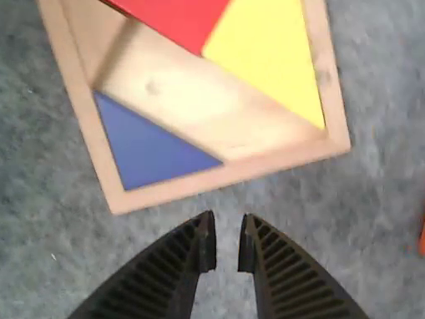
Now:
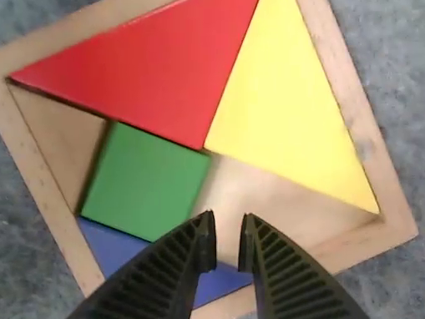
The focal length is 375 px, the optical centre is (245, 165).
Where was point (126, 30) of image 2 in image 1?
out of view
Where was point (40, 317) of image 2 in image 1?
[48, 172]
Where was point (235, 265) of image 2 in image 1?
[210, 155]
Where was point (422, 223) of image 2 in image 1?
[354, 145]
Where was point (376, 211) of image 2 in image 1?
[322, 127]
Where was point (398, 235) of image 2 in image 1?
[335, 149]
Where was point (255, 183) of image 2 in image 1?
[236, 93]
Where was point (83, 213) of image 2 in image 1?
[98, 89]
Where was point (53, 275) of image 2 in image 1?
[63, 140]
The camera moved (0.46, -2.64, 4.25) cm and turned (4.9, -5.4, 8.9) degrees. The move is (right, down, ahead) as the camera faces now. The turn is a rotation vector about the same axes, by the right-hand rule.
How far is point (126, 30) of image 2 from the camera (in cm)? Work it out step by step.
In image 1: out of view, so can't triangulate
Depth by eye: about 12.7 cm
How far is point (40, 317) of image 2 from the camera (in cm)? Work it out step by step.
In image 1: (48, 172)
Lens distortion: small
Corrected for the turn = (48, 172) rotated by (-4.9, 5.4, -8.9) degrees = (95, 230)
Disparity in y = 230 - 317 = -87 px
Pixels from centre = 230 - 165 = 65 px
Depth = (focal length * move down - pixels from centre * move ahead) / disparity = (375 * (-2.64) - 65 * 4.25) / (-87) = (-990 - 276.25) / (-87) = -1266.25 / (-87) = 14.6 cm
